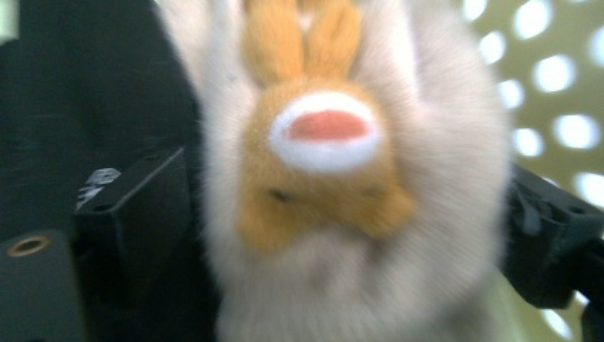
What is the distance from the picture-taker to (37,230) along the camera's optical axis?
0.092 m

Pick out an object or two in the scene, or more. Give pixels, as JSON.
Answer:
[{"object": "plush toy", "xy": [335, 185]}]

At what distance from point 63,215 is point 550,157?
13.5 centimetres

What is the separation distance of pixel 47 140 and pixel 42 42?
3.4 cm

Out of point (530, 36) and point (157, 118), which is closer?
point (530, 36)

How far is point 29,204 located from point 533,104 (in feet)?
0.488

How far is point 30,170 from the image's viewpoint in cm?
9.4

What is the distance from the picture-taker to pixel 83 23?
0.342ft

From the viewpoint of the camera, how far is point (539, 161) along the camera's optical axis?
7.6cm

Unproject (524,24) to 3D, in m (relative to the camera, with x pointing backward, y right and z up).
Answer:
(-0.080, 0.058, 0.038)

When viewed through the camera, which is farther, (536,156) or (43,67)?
(43,67)

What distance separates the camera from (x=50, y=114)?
0.097 metres

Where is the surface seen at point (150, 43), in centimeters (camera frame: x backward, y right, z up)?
(-10.7, -5.3, 4.4)

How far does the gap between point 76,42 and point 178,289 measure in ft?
0.290

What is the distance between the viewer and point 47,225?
9.2cm

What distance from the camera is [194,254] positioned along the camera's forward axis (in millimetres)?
91

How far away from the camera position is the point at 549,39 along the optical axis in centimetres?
7.6

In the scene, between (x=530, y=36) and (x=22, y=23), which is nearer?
(x=530, y=36)
